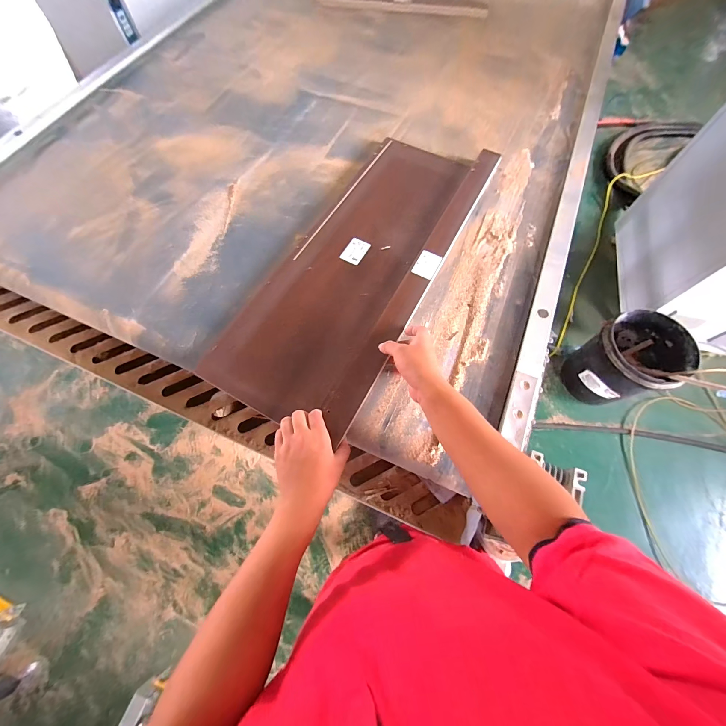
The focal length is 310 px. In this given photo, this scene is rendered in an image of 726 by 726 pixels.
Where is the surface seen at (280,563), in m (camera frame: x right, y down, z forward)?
(-0.094, 0.228, 0.355)

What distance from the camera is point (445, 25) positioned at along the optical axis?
1.026 meters

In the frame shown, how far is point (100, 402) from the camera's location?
1.525 m

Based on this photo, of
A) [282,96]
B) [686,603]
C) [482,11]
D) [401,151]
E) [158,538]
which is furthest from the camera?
[158,538]

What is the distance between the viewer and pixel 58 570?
49.15 inches

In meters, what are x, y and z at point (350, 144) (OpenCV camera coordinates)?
(-0.033, -0.566, 0.808)

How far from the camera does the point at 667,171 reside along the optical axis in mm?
1669

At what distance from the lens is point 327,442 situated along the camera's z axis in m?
0.440

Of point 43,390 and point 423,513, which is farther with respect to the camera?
point 43,390

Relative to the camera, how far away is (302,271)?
634 millimetres

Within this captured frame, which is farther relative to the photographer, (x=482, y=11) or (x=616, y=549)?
(x=482, y=11)

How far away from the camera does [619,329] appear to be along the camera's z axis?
4.807 feet

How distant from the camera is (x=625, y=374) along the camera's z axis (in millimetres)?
1258

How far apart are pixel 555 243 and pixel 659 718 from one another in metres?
0.729

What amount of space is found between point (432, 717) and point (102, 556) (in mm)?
1688

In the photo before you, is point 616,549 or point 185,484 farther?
point 185,484

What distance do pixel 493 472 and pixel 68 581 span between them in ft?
5.828

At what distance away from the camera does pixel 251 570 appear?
1.144 ft

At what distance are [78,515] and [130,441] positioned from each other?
0.346 meters

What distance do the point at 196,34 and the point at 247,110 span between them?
1.463 ft

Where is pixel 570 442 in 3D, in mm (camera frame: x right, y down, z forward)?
(1009, 386, 1519)

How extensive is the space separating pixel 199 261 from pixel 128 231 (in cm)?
19.0

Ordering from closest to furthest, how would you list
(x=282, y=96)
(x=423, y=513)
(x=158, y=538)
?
1. (x=423, y=513)
2. (x=282, y=96)
3. (x=158, y=538)
